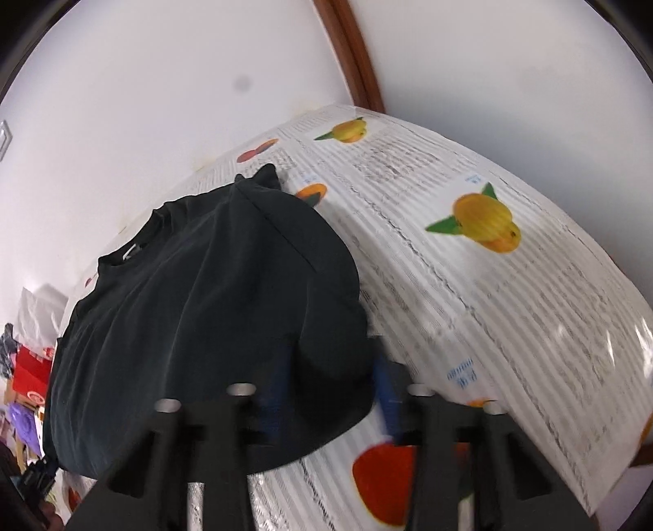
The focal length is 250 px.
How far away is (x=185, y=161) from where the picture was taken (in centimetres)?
44.3

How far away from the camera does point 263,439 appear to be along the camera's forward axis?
0.063m

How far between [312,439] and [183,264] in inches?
7.03

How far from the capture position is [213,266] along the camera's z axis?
0.180 metres

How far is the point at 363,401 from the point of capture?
0.111 meters

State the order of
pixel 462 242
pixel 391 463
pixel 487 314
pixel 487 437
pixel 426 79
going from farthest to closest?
pixel 426 79
pixel 462 242
pixel 487 314
pixel 391 463
pixel 487 437

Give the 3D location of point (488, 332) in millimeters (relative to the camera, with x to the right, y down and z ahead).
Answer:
(89, 30, 121)

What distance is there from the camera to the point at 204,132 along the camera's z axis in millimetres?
417

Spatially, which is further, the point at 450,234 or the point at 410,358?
the point at 450,234

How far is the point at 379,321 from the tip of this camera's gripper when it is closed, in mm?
36

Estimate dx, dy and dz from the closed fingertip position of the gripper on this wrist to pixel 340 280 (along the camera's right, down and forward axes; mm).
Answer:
(6, -36, 19)

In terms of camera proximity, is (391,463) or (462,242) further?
(462,242)

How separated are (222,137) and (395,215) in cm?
44.8

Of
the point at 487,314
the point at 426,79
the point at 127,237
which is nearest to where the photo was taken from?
the point at 487,314

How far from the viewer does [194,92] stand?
34.7cm

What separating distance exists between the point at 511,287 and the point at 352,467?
5.47 inches

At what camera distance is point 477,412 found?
63 millimetres

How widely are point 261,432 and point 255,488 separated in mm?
91

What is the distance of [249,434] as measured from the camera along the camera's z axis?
6.3 centimetres

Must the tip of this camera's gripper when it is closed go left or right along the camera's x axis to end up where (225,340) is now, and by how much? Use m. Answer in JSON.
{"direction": "left", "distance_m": 0.066}

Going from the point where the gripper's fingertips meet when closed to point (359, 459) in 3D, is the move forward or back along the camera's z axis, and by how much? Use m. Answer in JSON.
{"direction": "back", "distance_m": 0.024}

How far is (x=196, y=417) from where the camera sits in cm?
6.2

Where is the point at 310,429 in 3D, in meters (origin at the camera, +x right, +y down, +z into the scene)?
(-0.009, 0.071, 0.107)

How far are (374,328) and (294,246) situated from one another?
0.074 m

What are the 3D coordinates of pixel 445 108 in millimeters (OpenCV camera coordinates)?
(183, -272, 305)

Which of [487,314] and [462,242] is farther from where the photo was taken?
[462,242]

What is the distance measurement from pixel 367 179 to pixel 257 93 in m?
0.375
